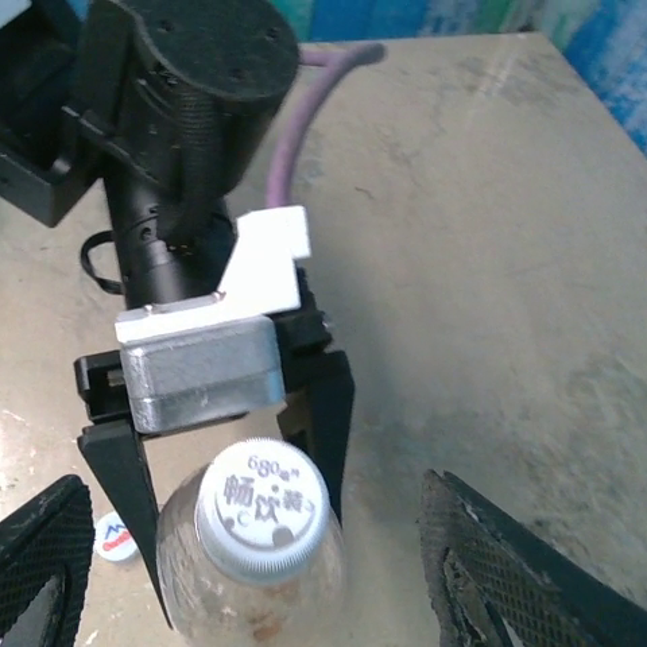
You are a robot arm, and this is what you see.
In the approach direction, what's the distance between the fingertips and the white cap located at (262, 515), in meters? Round it.
around 0.01 m
Say how far the tool tip is from the bottle. Report lengths in meters. Round it.
around 0.03 m
